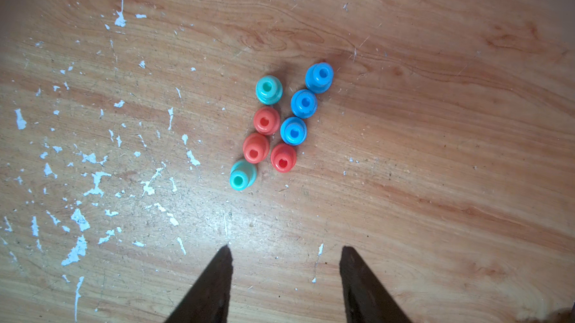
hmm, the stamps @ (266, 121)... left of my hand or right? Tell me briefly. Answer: Relative to the end effector, the stamps @ (266, 121) falls on the left.
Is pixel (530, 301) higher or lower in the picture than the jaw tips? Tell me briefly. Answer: Pixel (530, 301) is lower in the picture.
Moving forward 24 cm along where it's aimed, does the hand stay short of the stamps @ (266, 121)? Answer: no
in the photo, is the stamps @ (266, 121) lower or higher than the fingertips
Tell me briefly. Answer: The stamps @ (266, 121) is higher in the photo.
